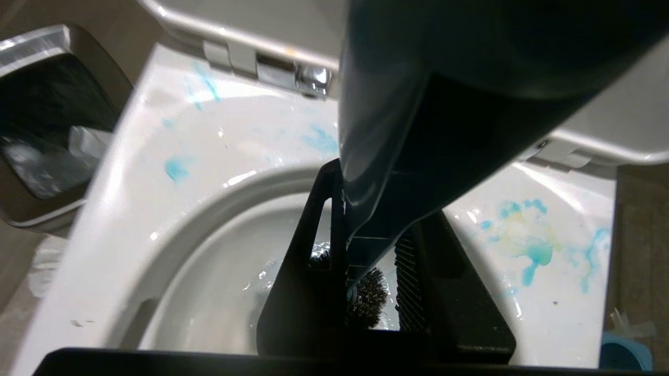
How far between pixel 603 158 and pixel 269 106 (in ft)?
0.867

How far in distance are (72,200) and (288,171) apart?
0.256 m

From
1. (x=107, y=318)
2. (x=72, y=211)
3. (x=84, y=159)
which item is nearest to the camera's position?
(x=107, y=318)

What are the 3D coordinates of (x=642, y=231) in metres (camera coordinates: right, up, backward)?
(0.625, -0.092, -0.676)

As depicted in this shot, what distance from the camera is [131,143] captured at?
24.6 centimetres

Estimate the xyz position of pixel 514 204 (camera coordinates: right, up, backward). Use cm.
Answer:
(14.4, -1.5, -27.0)

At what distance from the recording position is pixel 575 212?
275mm

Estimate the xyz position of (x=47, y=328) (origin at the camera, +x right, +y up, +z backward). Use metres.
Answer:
(-0.179, -0.088, -0.204)

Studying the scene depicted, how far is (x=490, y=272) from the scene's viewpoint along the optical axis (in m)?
0.258

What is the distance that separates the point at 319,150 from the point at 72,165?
0.349m

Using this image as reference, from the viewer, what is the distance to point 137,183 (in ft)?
0.782

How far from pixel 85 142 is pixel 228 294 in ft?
1.128

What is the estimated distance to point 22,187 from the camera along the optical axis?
1.146 feet

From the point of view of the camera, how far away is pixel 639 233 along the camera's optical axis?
674 millimetres

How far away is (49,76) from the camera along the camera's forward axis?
424mm

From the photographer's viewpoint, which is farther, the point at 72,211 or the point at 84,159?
the point at 84,159

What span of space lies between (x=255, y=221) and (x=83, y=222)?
0.420ft

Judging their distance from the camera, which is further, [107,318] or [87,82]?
[87,82]

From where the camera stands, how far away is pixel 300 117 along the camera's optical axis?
0.881 ft

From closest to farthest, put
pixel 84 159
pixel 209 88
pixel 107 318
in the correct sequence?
1. pixel 107 318
2. pixel 209 88
3. pixel 84 159

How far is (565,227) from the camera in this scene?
0.887 feet

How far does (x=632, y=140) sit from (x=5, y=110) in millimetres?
638

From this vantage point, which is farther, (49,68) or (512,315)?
(49,68)
